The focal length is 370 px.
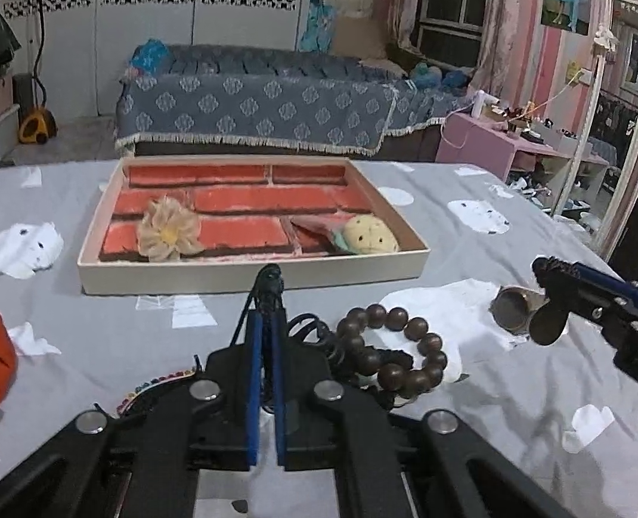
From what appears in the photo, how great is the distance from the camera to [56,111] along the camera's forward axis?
2.58m

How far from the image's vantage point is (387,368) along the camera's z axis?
0.25m

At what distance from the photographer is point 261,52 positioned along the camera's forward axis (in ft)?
9.70

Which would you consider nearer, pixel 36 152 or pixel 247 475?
pixel 247 475

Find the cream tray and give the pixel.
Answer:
(251, 276)

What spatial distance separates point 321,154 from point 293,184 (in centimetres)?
126.7

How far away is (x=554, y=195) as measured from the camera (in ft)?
6.64

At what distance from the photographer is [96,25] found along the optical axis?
7.575 ft

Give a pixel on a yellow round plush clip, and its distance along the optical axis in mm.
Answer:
(368, 235), 354 mm

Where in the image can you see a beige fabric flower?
(168, 229)

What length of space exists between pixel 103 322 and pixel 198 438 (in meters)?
0.24

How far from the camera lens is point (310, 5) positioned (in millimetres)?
2996

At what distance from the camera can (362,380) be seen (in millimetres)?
250

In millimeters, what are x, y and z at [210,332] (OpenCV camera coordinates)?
(-83, 59, 277)

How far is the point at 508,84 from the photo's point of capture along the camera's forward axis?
2.13m

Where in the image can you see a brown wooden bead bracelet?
[400, 344]

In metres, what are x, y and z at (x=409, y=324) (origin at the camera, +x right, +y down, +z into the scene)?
(0.079, 0.057, 0.307)

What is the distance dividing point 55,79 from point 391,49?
3.31 m

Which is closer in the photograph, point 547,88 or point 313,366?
point 313,366

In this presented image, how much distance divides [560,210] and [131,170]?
96.72 inches

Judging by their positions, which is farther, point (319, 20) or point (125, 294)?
point (319, 20)
